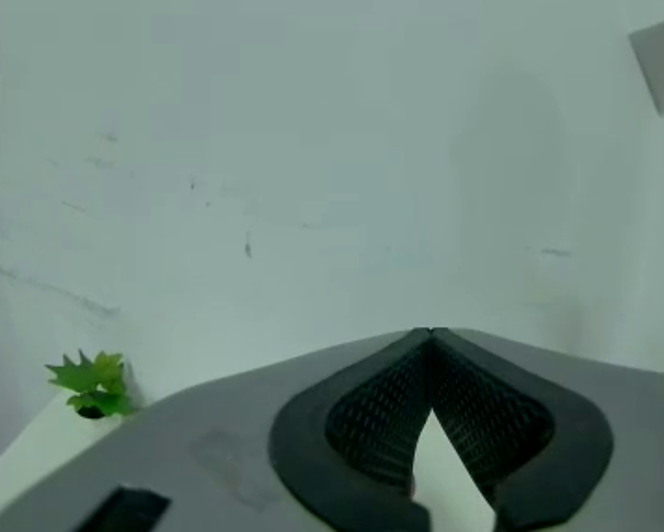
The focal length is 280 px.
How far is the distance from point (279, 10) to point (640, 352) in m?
0.959

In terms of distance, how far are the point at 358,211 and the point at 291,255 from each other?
0.091 meters

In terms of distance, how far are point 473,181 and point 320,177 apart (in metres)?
0.200

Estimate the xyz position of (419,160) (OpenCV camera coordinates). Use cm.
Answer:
(10.3, -12.7, 31.3)

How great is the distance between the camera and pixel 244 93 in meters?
0.282

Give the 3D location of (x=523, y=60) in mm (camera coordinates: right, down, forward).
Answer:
(279, -311, 282)

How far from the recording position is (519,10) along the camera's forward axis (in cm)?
25.8

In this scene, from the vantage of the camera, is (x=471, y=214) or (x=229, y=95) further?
(x=471, y=214)

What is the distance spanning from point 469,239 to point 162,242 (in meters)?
0.372

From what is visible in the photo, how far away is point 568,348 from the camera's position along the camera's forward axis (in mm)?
417

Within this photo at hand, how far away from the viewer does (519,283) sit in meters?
0.369

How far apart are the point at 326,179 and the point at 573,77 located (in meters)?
0.474

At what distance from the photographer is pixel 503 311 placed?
1.236 ft

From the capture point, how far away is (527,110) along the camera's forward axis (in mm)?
304

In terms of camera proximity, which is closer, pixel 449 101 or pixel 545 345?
pixel 449 101

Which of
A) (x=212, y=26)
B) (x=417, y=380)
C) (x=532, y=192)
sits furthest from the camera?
(x=532, y=192)

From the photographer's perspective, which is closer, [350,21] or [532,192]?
[350,21]

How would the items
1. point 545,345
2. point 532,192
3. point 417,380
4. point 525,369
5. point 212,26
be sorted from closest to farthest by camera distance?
point 525,369 → point 417,380 → point 212,26 → point 532,192 → point 545,345

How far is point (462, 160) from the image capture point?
0.318 metres

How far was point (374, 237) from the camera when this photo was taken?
332 mm

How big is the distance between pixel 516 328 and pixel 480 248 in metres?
0.158

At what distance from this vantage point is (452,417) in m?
0.098

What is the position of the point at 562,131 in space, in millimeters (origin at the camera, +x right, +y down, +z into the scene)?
(368, -210, 315)
